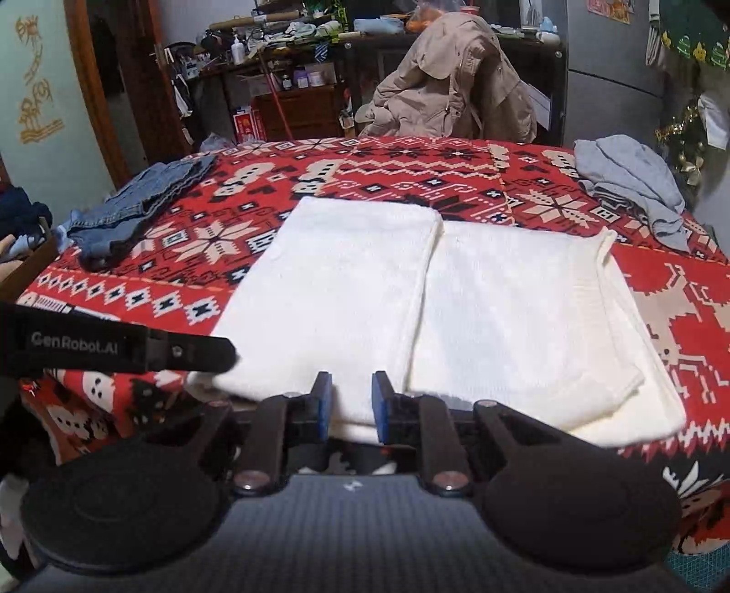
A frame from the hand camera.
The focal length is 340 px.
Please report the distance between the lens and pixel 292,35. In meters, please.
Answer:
1.381 meters
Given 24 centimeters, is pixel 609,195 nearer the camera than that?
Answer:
no
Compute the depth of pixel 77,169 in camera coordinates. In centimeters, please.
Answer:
124.0 centimeters
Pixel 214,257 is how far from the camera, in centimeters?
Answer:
32.0 centimeters
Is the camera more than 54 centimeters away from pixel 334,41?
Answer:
yes
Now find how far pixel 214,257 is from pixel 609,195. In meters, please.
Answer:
0.456 meters
